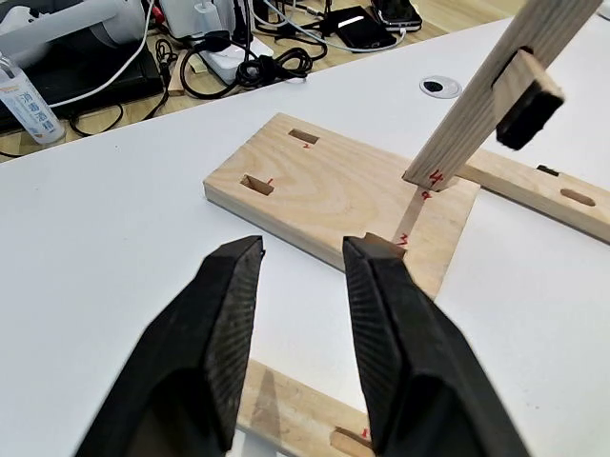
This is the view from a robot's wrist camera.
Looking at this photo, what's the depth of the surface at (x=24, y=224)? About 29.7 cm.
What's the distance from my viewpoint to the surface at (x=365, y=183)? About 28.7 cm.
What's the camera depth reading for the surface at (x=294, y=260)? About 27.0 cm.
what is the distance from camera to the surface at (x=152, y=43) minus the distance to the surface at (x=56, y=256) About 24.9 cm.
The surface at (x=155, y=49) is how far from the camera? About 50.4 cm.
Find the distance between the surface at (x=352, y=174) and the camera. About 29.4 cm.
